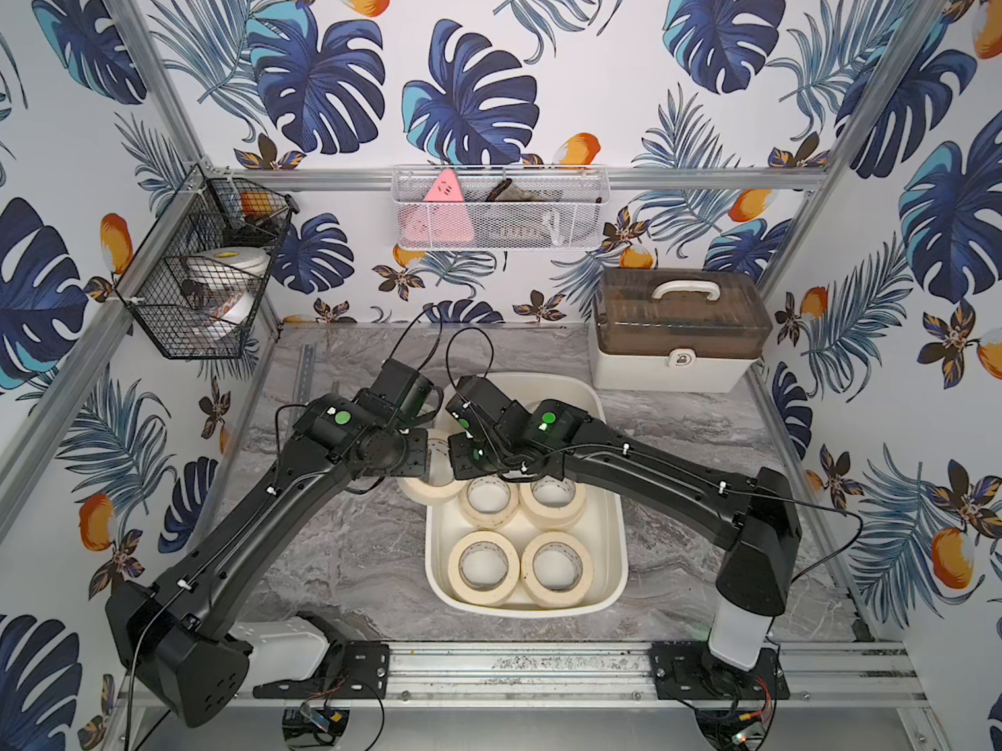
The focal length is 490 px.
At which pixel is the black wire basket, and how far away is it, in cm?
(193, 288), 95.8 cm
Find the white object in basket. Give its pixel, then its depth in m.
(219, 279), 0.822 m
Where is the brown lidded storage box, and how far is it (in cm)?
(684, 331), 98.4 cm
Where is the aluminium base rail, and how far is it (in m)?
(589, 674), 0.769 m
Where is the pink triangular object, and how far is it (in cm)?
(443, 217), 88.6 cm
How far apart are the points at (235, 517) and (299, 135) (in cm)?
73.9
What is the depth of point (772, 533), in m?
0.443
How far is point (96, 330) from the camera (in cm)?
67.8
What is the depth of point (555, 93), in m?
0.847
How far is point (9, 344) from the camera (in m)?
0.569
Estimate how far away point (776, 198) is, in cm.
100.1
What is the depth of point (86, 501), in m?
0.682
